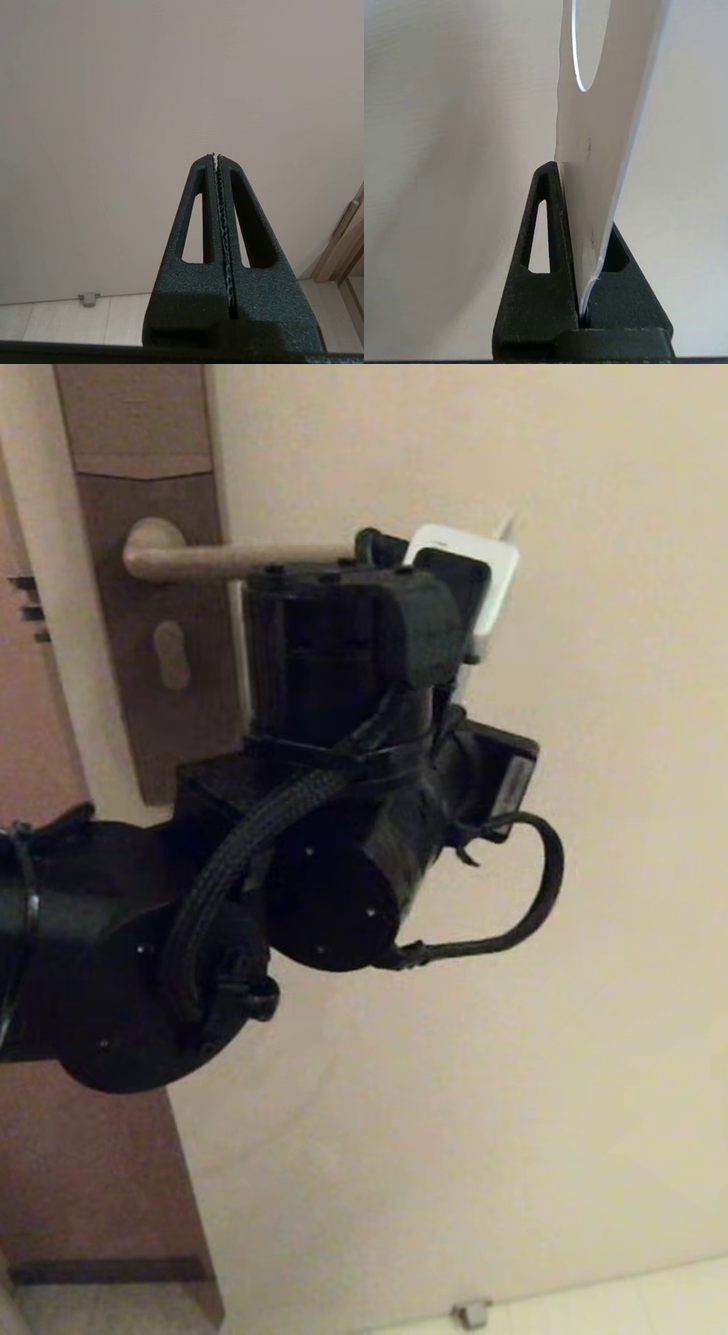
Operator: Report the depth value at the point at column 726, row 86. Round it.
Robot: The depth is 26 cm.
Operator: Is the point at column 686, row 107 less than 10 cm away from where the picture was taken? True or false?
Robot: false
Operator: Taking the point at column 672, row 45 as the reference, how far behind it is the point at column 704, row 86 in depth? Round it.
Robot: About 4 cm further away.
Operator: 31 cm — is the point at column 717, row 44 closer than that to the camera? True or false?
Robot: true
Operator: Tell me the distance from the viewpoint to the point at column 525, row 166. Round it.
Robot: Estimated at 21 cm.
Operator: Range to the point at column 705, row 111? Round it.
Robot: 26 cm from the camera.
